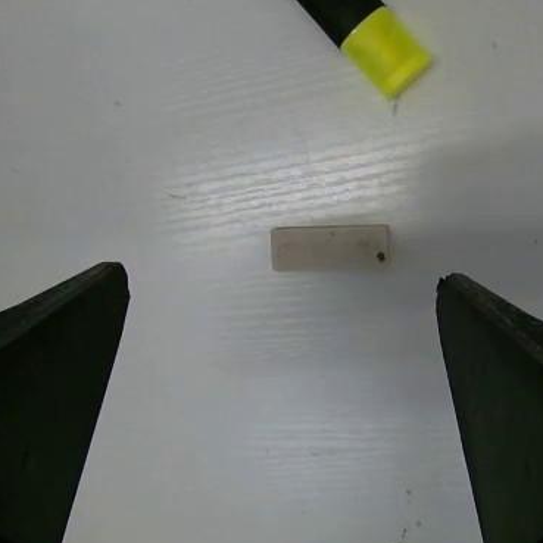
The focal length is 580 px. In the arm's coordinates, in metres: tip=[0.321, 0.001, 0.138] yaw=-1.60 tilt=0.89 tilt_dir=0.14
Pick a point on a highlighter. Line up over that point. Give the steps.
Highlighter: at (352, 15)
Going straight down, the gripper lands at: (343, 250)
Offset right in the image ≈ 0.005 m
Offset up in the image ≈ 0.104 m
Image right, in the arm's axes = (cos(yaw), sin(yaw)) = (cos(-1.60), sin(-1.60)) = (-0.029, -1.000)
Image up, in the arm's axes = (-sin(yaw), cos(yaw)) = (1.000, -0.029)
Move = offset right × image right + offset up × image up = 0.005 × (-0.029, -1.000) + 0.104 × (1.000, -0.029) = (0.104, -0.008) m
Goal = tip + move = (0.321, 0.001) + (0.104, -0.008) = (0.425, -0.007) m
Distance to move = √(0.104² + (-0.008)²) = 0.104 m
Lined up before moving (within 0.02 m)? 0.104 ≥ 0.02, so no
